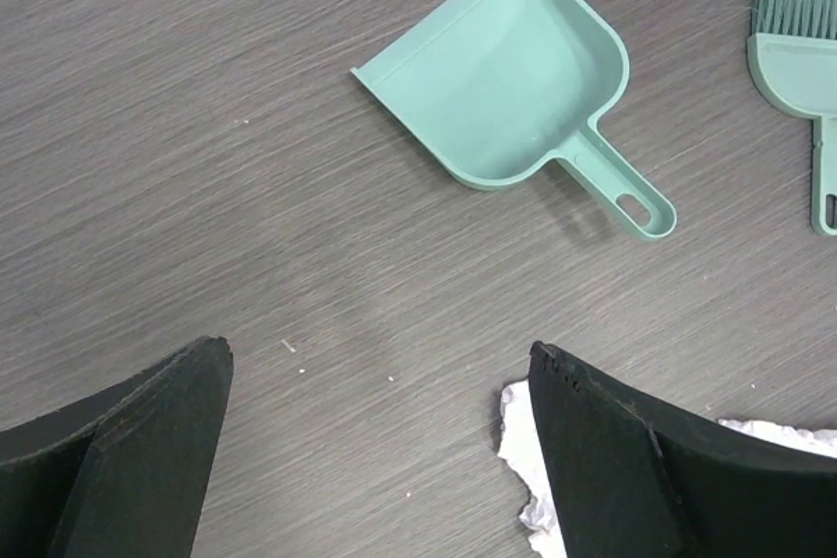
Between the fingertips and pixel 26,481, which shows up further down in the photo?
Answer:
Pixel 26,481
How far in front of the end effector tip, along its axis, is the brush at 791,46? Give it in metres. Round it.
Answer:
0.27 m
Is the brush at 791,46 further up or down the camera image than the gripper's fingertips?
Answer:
Up
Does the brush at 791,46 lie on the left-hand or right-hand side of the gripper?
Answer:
Right
